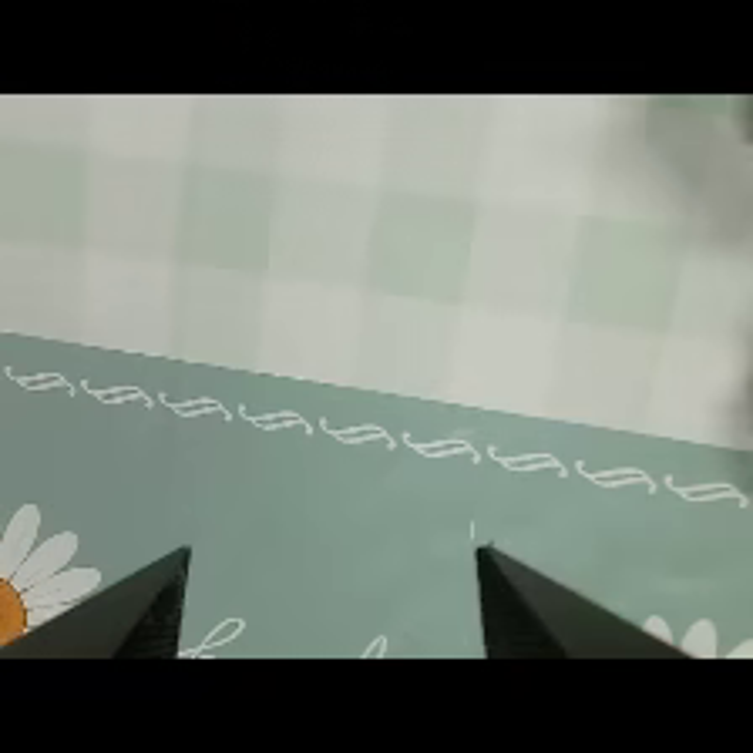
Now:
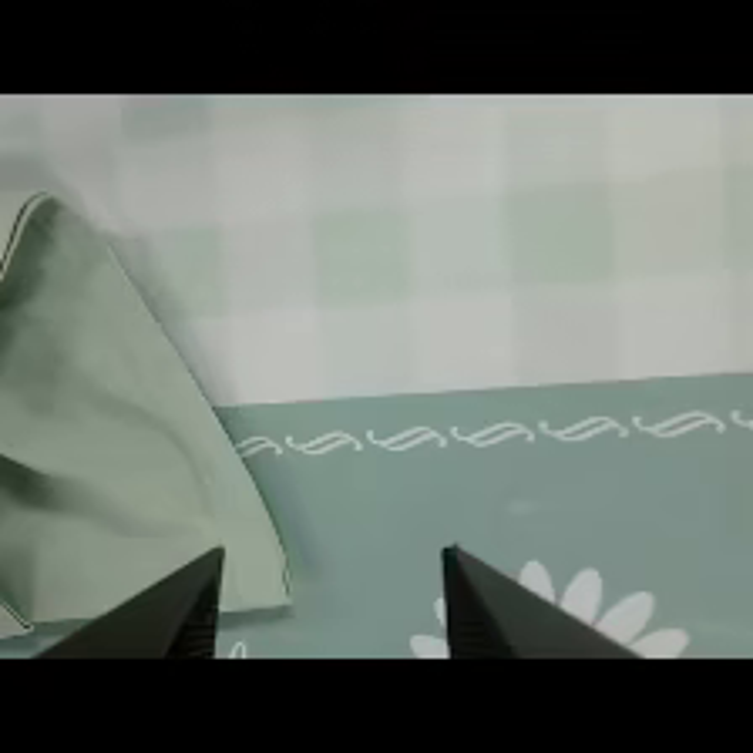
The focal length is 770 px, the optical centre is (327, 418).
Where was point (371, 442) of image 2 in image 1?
[567, 470]
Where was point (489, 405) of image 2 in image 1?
[700, 461]
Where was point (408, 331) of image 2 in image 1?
[638, 368]
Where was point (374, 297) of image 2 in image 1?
[612, 326]
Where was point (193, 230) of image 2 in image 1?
[433, 207]
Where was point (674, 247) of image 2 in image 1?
out of view
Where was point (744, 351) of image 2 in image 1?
out of view
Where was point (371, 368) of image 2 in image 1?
[588, 397]
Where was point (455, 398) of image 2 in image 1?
[667, 446]
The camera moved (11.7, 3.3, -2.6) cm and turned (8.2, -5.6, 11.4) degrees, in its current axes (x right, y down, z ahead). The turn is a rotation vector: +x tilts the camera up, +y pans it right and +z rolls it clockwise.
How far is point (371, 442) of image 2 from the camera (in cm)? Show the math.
Match in image 1: (567, 470)
Lens distortion: small
Corrected for the turn = (567, 470) rotated by (-8.2, 5.6, -11.4) degrees = (674, 527)
Shift in x = 674 - 371 = 303 px
Pixels from centre = 674 - 327 = 347 px
Depth = (focal length * move right - pixels from centre * move ahead) / shift = (770 * 11.7 - 347 * (-2.6)) / 303 = (9009 - (-902.2)) / 303 = 9911.2 / 303 = 32.7 cm
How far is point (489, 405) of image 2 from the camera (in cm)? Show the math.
Match in image 1: (700, 461)
Lens distortion: small
Corrected for the turn = (700, 461) rotated by (-8.2, 5.6, -11.4) degrees = (815, 490)
Shift in x = 815 - 489 = 326 px
Pixels from centre = 815 - 327 = 488 px
Depth = (focal length * move right - pixels from centre * move ahead) / shift = (770 * 11.7 - 488 * (-2.6)) / 326 = (9009 - (-1268.8)) / 326 = 10277.8 / 326 = 31.5 cm
